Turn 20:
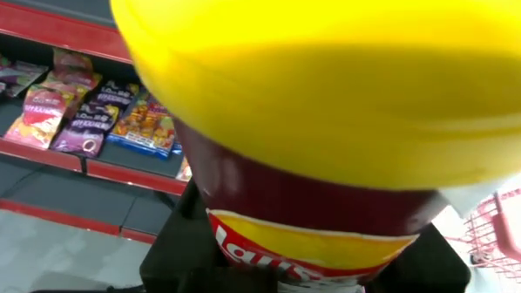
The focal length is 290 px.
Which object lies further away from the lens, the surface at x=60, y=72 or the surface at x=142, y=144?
surface at x=60, y=72
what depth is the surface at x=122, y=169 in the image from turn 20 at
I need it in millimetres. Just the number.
726
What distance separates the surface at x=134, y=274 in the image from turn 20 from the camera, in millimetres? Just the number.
1047
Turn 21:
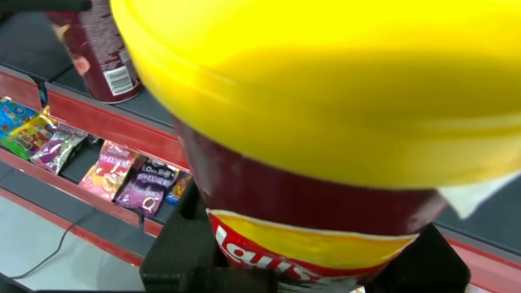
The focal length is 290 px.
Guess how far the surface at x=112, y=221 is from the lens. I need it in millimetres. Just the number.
1094
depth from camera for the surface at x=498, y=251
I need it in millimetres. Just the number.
255
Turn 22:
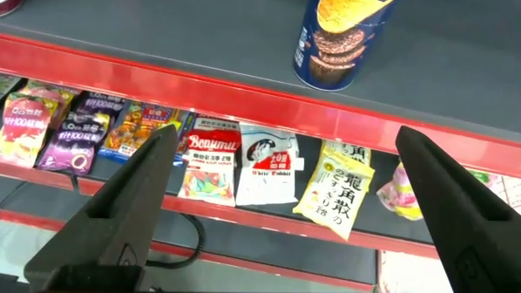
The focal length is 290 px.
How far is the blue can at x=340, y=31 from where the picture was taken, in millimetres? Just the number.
219
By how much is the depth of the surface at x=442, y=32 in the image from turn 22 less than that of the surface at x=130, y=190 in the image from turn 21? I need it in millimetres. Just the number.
390
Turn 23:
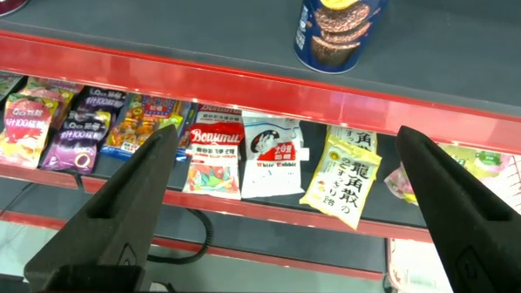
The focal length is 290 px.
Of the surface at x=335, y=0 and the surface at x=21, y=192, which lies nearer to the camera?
surface at x=335, y=0
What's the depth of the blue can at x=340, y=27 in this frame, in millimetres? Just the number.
221
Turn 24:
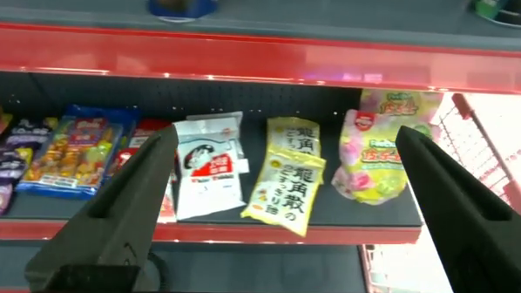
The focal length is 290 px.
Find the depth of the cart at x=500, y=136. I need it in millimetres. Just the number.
483
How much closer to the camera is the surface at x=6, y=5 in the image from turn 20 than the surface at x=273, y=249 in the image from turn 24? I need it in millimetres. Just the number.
528
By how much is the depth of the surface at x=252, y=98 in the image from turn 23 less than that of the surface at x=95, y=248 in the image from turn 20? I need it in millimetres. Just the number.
782
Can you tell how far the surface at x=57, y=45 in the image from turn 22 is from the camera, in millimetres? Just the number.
288
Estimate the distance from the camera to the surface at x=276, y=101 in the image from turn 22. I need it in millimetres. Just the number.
282
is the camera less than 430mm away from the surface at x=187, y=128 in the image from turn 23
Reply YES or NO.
NO.
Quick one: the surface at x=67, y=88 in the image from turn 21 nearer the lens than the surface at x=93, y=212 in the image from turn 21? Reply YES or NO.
YES.
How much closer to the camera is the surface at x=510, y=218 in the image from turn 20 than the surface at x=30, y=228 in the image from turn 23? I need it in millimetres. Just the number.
500
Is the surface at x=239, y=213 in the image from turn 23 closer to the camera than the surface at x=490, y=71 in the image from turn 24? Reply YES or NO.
NO.
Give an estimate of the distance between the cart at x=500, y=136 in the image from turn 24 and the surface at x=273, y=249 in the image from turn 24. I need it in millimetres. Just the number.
660
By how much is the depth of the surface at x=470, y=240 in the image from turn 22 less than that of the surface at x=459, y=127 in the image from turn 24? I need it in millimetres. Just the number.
482
